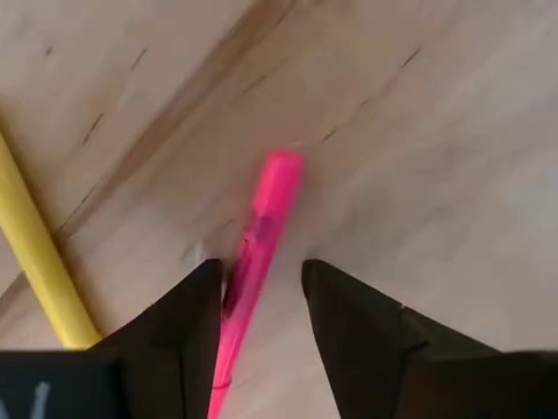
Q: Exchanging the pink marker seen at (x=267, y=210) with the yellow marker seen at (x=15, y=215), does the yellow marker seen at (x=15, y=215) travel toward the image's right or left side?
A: Right
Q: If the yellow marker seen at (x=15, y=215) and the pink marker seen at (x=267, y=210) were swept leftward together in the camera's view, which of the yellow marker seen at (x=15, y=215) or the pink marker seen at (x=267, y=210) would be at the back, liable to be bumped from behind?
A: The pink marker
